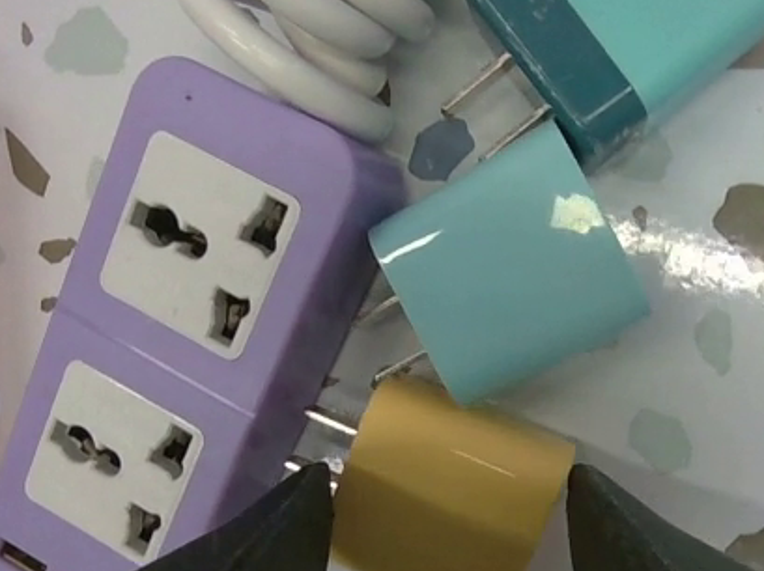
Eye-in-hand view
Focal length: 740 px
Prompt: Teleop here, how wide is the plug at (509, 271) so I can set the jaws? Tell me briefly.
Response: Side to side, the width of the plug at (509, 271) is about 0.040 meters.

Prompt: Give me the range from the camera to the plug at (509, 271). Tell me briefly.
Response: The z-distance from the camera to the plug at (509, 271) is 0.136 meters.

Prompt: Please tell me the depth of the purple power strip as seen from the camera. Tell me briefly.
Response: The estimated depth of the purple power strip from the camera is 0.160 meters.

